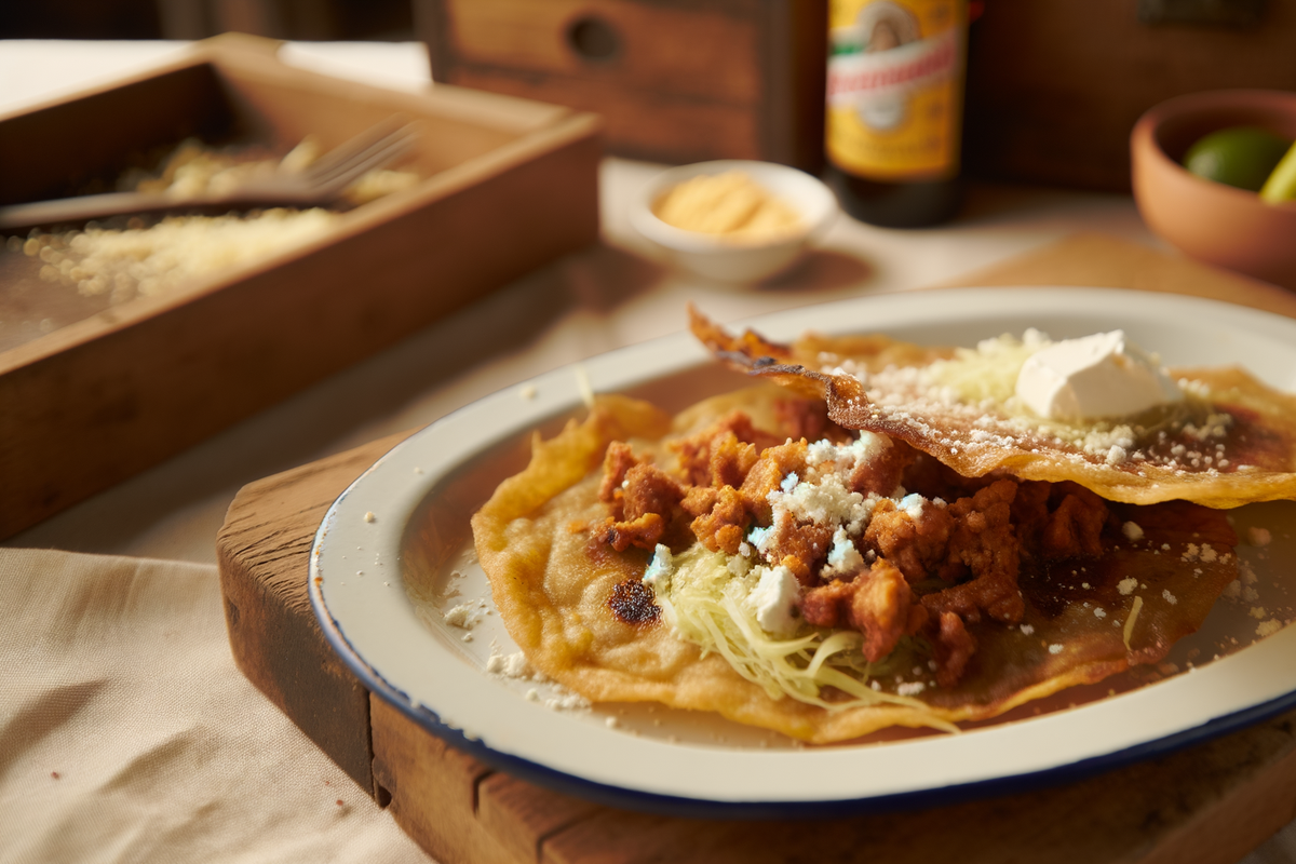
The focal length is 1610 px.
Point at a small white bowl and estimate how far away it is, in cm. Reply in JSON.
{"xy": [737, 252], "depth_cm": 63.9}
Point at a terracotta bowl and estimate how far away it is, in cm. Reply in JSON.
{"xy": [1290, 226], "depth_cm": 59.1}
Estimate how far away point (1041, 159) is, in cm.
75.1
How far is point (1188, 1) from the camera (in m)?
0.679
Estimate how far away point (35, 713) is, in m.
0.413
